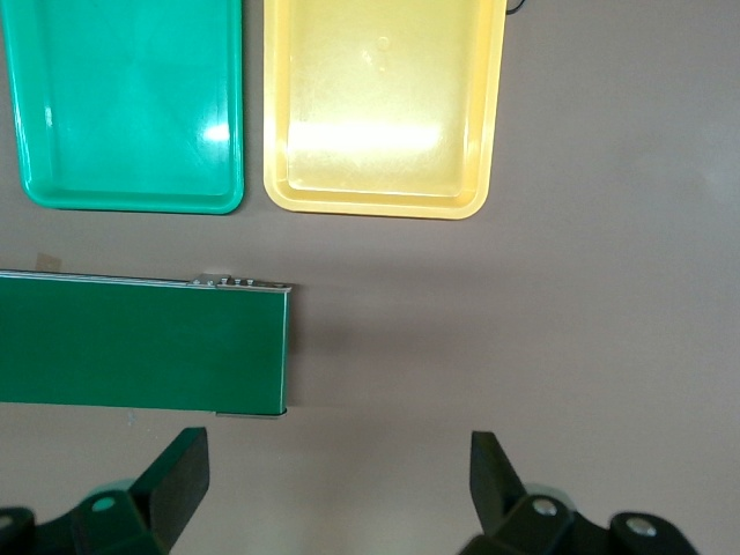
Tell me the distance from the viewpoint to the point at column 600, row 67.
531 mm.
I want to know how far the point at column 562, row 330 is from the camera.
590 mm.
Find the distance between the point at column 503, row 214 and the point at column 448, row 113.
140 mm.
